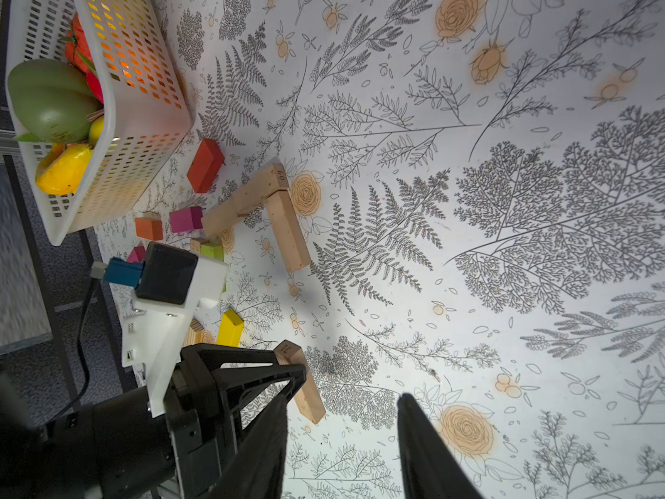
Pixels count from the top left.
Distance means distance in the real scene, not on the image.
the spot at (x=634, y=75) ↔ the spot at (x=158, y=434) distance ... 12.8 in
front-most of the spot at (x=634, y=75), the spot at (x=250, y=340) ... The spot at (x=634, y=75)
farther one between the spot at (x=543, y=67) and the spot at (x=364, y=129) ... The spot at (x=364, y=129)
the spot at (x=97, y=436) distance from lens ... 6.2 in
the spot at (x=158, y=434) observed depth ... 6.6 in
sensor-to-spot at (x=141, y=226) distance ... 18.6 in
